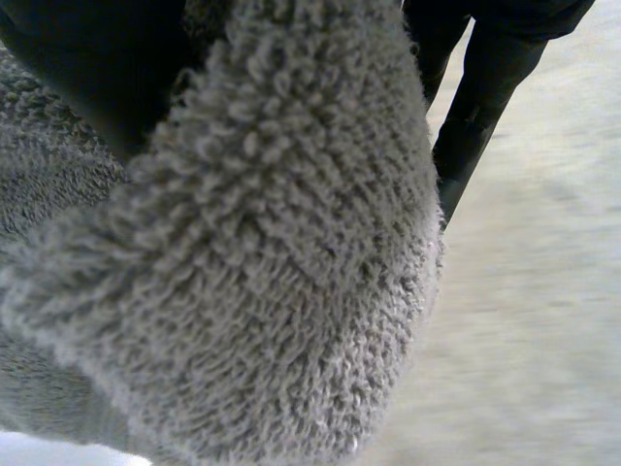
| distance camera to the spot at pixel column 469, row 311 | 50.9 centimetres |
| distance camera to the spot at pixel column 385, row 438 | 48.7 centimetres |
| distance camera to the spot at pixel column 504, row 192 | 54.1 centimetres |
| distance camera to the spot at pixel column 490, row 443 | 46.8 centimetres |
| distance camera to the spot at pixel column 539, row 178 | 53.9 centimetres |
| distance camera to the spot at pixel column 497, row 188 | 54.4 centimetres |
